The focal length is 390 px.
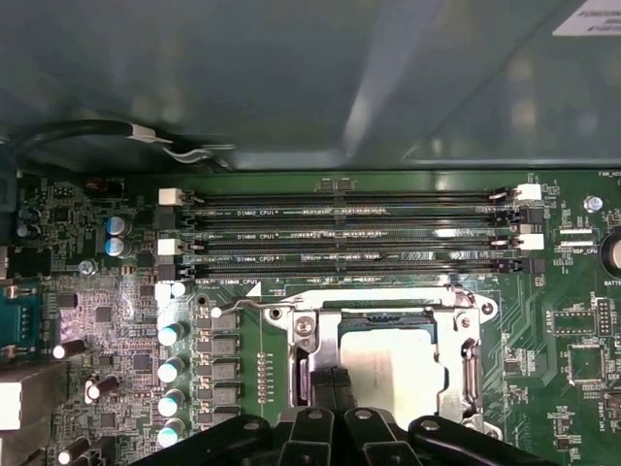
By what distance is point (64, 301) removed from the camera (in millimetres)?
166

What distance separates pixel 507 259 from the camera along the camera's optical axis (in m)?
0.165

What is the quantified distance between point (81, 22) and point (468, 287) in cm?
16.4

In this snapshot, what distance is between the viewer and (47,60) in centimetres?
8.5

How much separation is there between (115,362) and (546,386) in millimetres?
191

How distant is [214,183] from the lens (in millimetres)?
171

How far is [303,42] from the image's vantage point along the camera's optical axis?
8.0 centimetres

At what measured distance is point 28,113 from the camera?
0.107 m

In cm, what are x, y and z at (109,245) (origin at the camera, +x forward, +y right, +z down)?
(16.0, -8.3, 0.3)

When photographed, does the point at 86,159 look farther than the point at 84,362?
No

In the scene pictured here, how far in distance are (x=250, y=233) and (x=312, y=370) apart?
0.064m

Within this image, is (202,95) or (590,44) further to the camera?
(202,95)

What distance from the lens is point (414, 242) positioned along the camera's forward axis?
0.560 ft

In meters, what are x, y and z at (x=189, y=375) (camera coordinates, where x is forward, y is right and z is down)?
(0.167, -0.052, 0.060)

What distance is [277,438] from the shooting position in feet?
0.340

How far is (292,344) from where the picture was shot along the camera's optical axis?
0.538ft

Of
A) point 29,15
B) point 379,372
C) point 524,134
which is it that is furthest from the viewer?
point 379,372

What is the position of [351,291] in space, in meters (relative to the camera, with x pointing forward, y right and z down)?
(0.169, 0.019, 0.024)

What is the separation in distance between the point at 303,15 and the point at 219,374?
13.8 cm

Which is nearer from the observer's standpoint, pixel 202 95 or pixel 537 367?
pixel 202 95

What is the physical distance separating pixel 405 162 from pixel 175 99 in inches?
3.96

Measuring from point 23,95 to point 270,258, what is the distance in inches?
4.01

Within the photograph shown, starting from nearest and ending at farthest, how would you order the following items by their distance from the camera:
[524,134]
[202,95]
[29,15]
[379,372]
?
1. [29,15]
2. [202,95]
3. [524,134]
4. [379,372]
